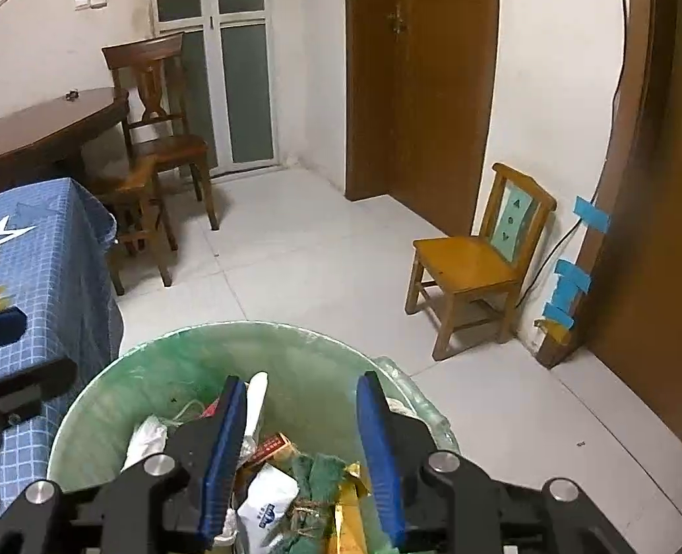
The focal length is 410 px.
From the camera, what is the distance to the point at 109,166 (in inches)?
59.07

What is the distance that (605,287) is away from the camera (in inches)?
43.56

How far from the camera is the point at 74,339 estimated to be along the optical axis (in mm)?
302

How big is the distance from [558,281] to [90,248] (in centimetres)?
112.5

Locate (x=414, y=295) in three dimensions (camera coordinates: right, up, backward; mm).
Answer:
(244, -61, -1333)

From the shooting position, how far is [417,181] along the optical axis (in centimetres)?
187.1

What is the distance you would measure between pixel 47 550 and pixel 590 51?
1163 millimetres

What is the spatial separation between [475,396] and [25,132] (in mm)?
1606

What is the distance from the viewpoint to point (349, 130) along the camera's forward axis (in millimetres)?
1890

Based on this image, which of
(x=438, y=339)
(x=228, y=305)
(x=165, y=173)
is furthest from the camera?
(x=165, y=173)

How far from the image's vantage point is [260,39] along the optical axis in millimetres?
2009

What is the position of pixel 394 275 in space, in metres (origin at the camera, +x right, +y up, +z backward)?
(0.206, 0.007, -1.547)

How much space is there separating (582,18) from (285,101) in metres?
1.831

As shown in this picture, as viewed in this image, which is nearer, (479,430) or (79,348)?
(79,348)

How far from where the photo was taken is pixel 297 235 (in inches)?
70.13

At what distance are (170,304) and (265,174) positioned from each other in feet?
4.114

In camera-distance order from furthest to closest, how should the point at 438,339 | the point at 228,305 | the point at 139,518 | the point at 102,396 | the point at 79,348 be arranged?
the point at 228,305 > the point at 438,339 > the point at 79,348 > the point at 102,396 > the point at 139,518

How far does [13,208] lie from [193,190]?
1.758 meters

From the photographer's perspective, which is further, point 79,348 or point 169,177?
point 169,177

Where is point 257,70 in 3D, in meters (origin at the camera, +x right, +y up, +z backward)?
(-0.461, 1.207, -2.115)

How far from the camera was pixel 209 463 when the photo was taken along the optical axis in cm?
8.0

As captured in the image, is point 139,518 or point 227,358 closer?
point 139,518

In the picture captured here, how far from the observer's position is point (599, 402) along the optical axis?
1035 millimetres
